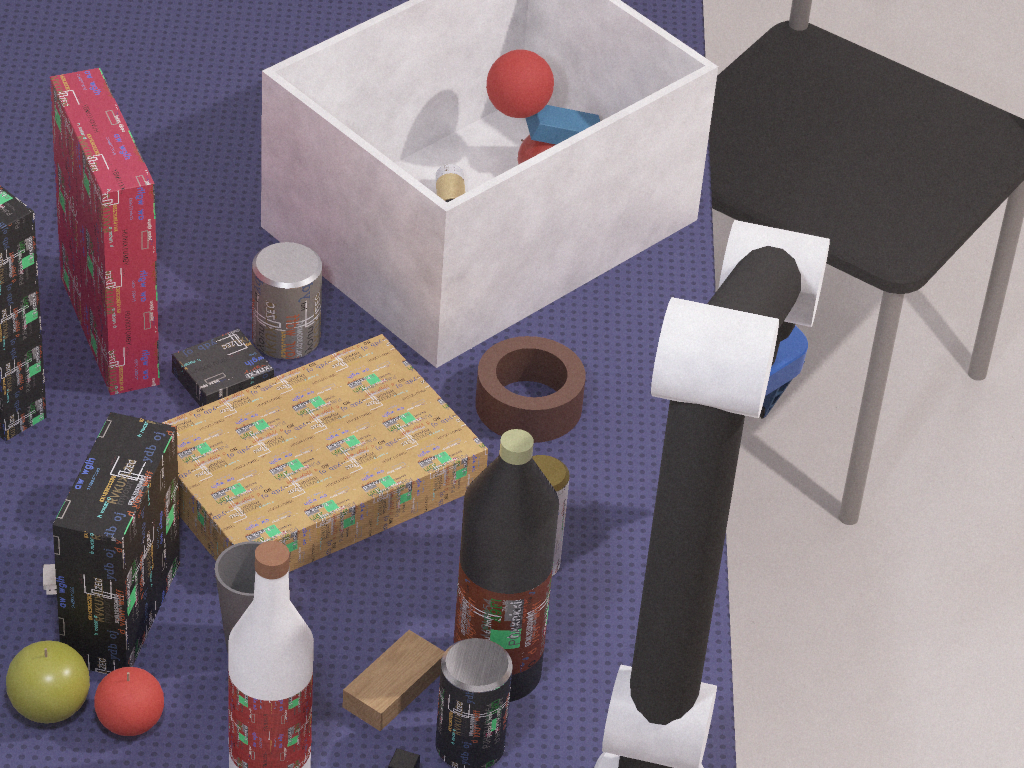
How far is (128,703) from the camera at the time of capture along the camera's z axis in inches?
108.59

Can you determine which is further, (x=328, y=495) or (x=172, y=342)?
(x=172, y=342)

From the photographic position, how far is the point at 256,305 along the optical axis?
124.21 inches

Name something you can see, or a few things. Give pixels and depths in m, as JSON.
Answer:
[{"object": "USB stick", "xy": [49, 580], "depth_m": 2.925}]

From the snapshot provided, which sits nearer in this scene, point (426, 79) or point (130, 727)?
point (130, 727)

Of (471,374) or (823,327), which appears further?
(823,327)

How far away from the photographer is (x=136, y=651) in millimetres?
2862

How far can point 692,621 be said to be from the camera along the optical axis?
8.443 ft

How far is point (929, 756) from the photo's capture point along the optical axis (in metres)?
3.853

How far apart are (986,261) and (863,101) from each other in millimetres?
578

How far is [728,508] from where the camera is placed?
2.511 metres

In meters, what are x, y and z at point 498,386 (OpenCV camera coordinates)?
(-0.014, 0.003, 3.111)

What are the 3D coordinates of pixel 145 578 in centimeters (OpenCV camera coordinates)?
(-35.1, 18.6, 283.6)

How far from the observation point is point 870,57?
4.183m

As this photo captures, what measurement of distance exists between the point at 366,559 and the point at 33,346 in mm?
406

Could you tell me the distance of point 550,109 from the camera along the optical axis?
3.386 meters

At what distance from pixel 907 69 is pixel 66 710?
185.9 centimetres

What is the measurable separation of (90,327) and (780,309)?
0.909 m
